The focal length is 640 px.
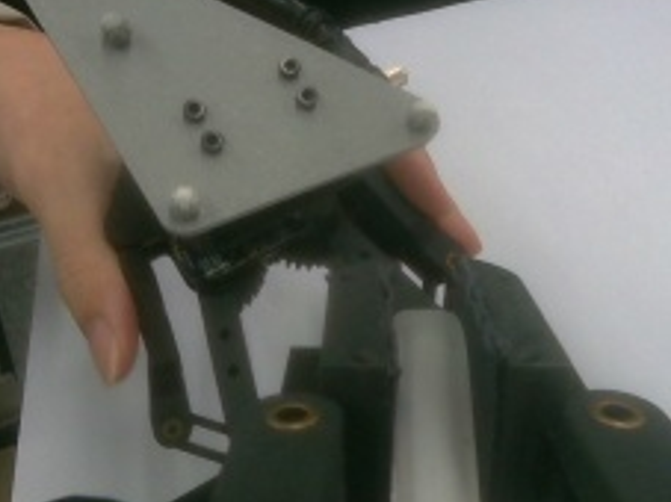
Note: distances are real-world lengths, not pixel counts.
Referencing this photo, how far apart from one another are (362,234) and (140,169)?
2.98 inches

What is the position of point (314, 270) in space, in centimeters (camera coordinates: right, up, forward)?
(-1.0, -1.0, 32.7)

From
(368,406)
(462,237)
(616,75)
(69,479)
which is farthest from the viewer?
(616,75)

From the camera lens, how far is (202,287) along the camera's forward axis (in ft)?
0.569

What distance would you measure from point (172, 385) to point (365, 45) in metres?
0.364

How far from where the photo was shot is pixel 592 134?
1.241ft

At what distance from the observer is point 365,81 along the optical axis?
141 millimetres

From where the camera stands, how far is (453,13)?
498 mm

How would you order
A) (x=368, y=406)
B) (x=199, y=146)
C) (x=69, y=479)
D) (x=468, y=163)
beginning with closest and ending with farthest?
(x=368, y=406), (x=199, y=146), (x=69, y=479), (x=468, y=163)

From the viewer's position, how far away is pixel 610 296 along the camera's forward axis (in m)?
0.293

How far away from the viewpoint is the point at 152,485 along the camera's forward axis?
0.256 m

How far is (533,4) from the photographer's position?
0.494 metres

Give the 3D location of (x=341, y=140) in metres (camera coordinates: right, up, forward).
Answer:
(0.001, 0.024, 0.141)

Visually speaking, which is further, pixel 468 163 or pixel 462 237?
pixel 468 163

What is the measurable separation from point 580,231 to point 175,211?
0.246 meters

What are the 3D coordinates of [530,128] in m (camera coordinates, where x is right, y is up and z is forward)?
(0.119, 0.074, 0.388)

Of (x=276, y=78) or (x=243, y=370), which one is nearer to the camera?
(x=276, y=78)

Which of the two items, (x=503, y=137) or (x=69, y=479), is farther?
(x=503, y=137)

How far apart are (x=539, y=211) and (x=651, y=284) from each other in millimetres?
69

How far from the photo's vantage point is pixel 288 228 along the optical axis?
0.175m

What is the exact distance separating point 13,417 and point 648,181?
0.389 m

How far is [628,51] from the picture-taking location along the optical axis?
43.4cm

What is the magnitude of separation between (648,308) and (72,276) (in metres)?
0.243
